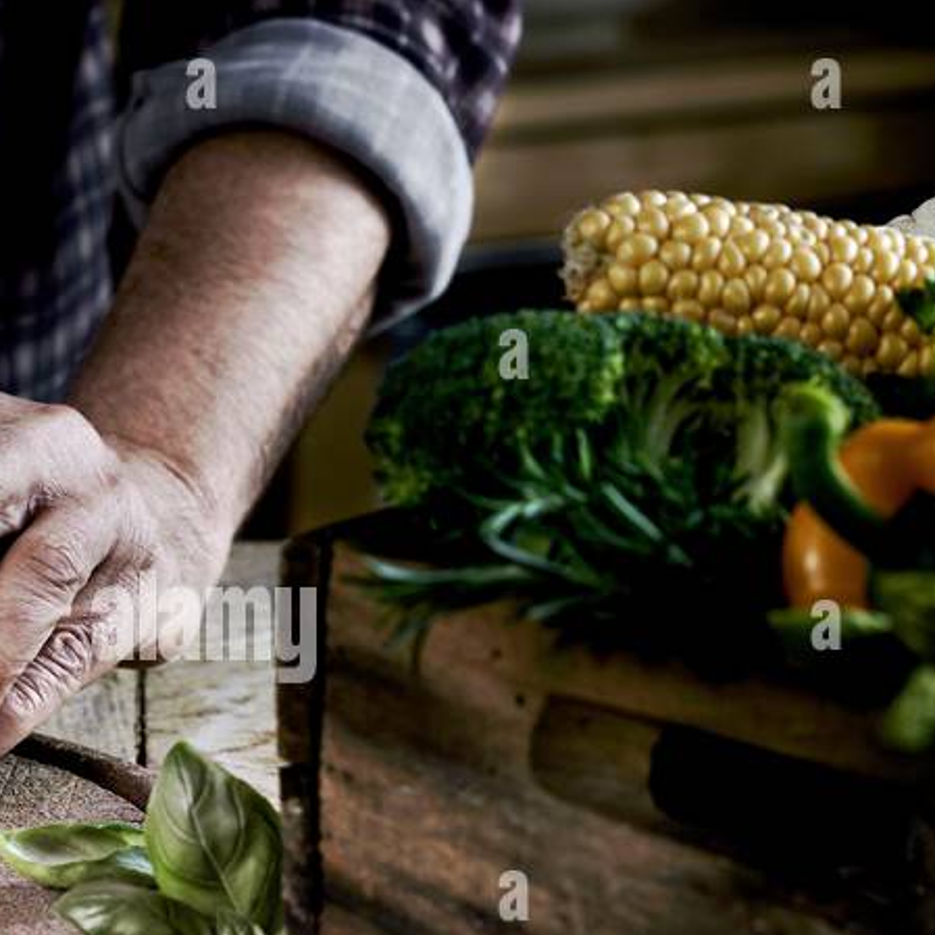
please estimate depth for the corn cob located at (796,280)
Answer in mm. 1184 mm
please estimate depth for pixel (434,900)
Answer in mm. 1086 mm
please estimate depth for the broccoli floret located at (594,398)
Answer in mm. 1051 mm
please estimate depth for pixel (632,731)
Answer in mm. 1027 mm
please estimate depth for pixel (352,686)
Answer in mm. 1089 mm
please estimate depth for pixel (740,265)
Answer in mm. 1191 mm
